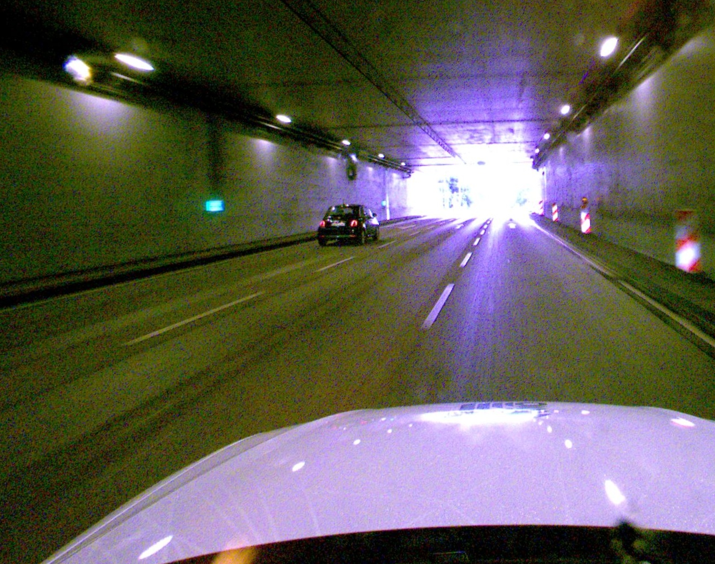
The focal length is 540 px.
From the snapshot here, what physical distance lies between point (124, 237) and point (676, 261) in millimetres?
12544

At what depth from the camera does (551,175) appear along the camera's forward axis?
1325 inches

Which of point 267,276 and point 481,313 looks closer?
point 481,313

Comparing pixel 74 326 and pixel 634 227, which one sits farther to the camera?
pixel 634 227

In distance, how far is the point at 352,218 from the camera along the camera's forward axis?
19397 mm

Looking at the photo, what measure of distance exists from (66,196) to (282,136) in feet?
38.5

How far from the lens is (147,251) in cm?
1555

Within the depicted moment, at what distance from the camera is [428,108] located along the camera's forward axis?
20.2 metres

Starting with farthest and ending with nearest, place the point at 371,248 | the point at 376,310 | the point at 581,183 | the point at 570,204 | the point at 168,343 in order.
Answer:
the point at 570,204 → the point at 581,183 → the point at 371,248 → the point at 376,310 → the point at 168,343

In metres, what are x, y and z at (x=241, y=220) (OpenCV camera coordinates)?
(-3.78, -2.22, 20.22)

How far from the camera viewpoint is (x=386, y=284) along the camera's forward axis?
10.1 m

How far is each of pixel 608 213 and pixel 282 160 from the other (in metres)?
13.7

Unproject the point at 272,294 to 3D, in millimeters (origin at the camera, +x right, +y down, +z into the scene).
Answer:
(-1324, 158, 10030)

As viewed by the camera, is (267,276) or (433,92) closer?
(267,276)

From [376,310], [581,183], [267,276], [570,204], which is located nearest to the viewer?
[376,310]

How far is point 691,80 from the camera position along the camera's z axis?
785 centimetres

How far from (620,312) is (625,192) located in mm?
8337

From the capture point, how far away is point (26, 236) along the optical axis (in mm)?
12156

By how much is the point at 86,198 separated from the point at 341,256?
5.97 meters

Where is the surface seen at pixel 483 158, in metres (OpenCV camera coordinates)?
(11.06, -10.60, 45.51)

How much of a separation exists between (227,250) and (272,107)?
515cm

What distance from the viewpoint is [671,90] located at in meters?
8.89

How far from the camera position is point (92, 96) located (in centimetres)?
1354
